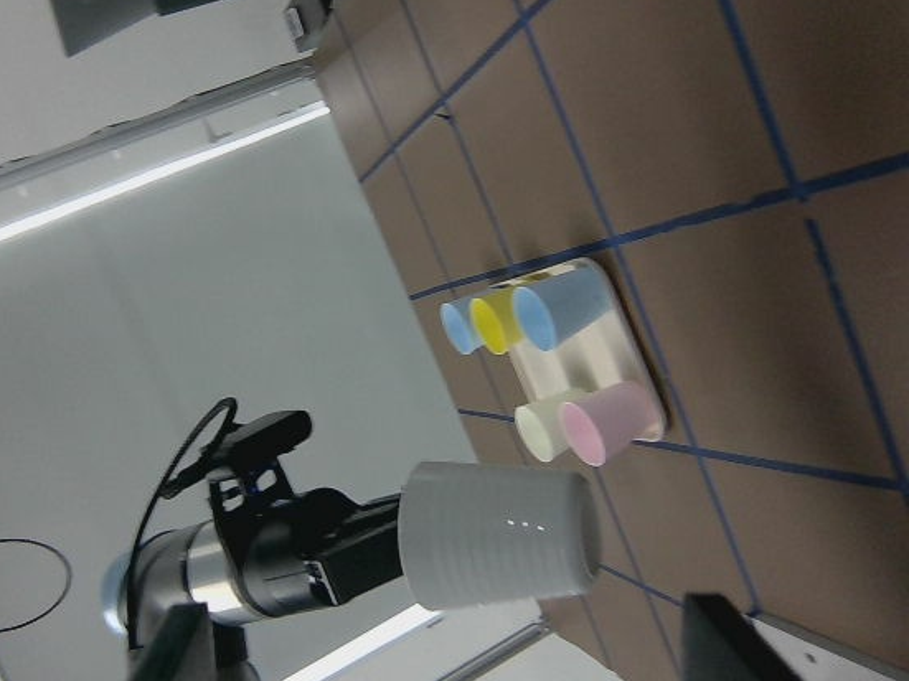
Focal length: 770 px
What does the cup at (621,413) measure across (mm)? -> 68mm
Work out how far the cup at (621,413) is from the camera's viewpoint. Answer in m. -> 0.815m
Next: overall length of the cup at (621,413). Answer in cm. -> 10.7cm
